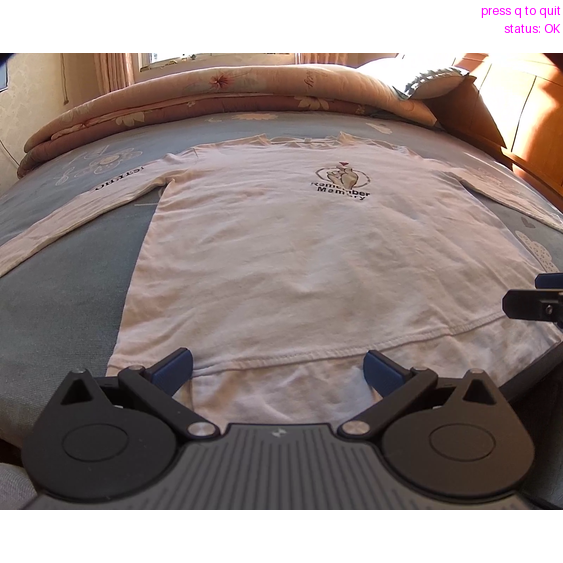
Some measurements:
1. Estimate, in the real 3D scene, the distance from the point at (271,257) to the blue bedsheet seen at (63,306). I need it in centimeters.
The 3D distance between the point at (271,257) and the blue bedsheet seen at (63,306) comes to 19.2 centimeters.
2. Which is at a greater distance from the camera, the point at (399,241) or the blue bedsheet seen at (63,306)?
From the camera's viewpoint, the farther of the point at (399,241) and the blue bedsheet seen at (63,306) is the point at (399,241).
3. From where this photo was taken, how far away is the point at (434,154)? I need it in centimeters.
The distance between the lens and the point at (434,154) is 50.9 centimeters.
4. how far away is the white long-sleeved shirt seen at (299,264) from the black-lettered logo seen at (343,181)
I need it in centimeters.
The black-lettered logo seen at (343,181) and the white long-sleeved shirt seen at (299,264) sit about 18.4 centimeters from each other.
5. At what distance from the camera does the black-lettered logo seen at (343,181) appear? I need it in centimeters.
The depth of the black-lettered logo seen at (343,181) is 32.2 centimeters.
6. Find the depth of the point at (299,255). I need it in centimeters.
Relative to the camera, the point at (299,255) sits at a depth of 21.4 centimeters.
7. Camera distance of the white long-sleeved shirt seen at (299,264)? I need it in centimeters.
In this image, the depth of the white long-sleeved shirt seen at (299,264) is roughly 20.6 centimeters.
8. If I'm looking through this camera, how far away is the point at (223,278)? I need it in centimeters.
The point at (223,278) is at a depth of 19.5 centimeters.
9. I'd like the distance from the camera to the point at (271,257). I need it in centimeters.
By my estimate, the point at (271,257) is 21.2 centimeters from the camera.
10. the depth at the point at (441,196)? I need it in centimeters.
From where the picture was taken, the point at (441,196) is about 31.2 centimeters away.
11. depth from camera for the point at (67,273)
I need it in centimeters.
From the viewpoint of this photo, the point at (67,273) is 20.2 centimeters away.
